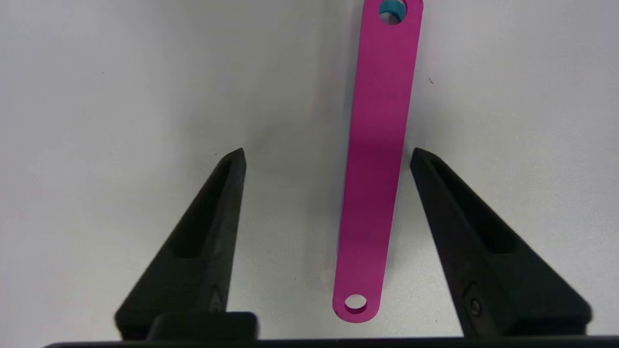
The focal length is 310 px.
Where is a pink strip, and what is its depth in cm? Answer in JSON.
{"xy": [388, 41], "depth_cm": 10.4}
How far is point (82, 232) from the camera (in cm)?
14.8
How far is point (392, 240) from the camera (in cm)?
13.8
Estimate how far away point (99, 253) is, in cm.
15.0
